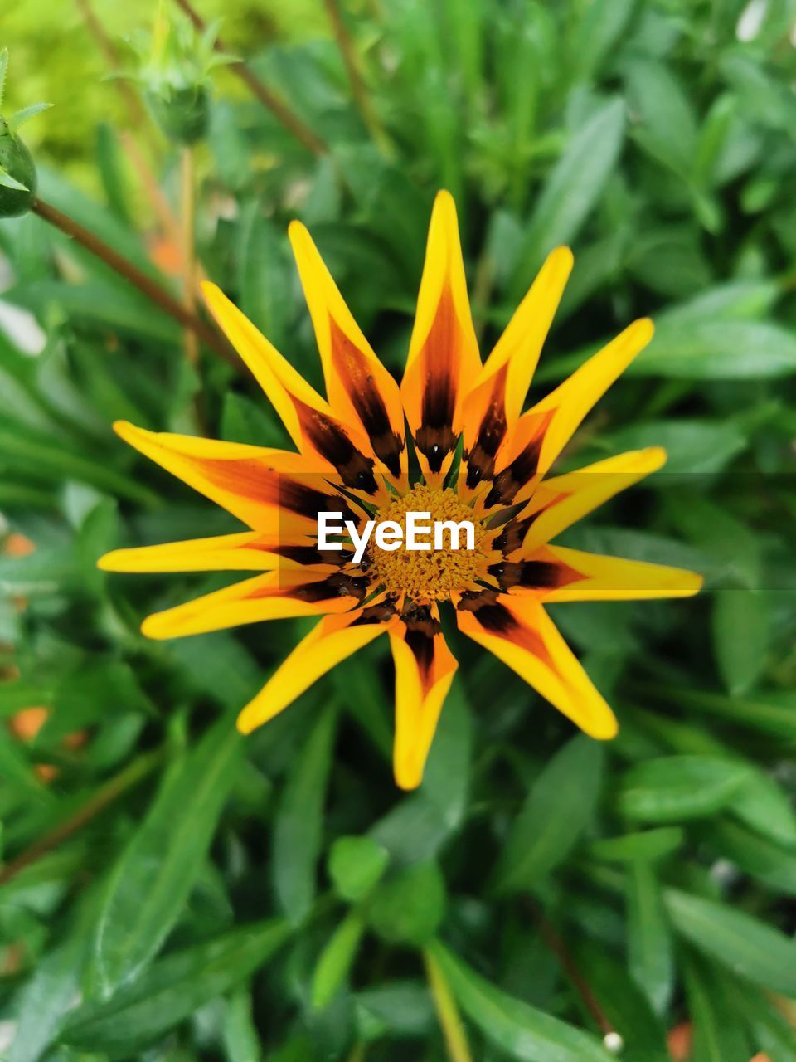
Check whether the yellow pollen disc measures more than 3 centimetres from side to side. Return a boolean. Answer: False
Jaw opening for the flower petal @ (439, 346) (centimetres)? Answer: 0.9 centimetres.
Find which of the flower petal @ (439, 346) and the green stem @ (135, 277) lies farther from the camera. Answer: The green stem.
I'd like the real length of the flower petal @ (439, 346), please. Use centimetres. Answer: 3.7 centimetres.
